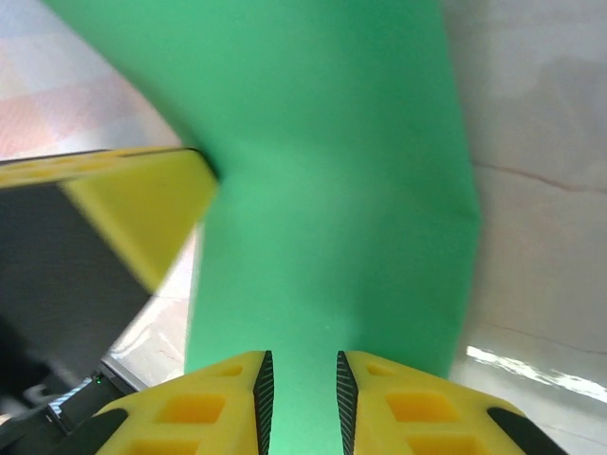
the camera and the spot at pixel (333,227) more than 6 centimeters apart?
Yes
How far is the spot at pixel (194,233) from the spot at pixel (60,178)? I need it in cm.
Around 6.7 centimeters, point to point.
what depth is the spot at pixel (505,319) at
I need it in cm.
About 7.8 centimeters from the camera.
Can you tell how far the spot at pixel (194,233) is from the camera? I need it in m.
Roughly 0.149 meters from the viewpoint.
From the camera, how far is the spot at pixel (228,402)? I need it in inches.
The spot at pixel (228,402) sits about 2.6 inches away.
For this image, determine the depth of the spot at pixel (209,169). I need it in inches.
Estimated at 4.6 inches.
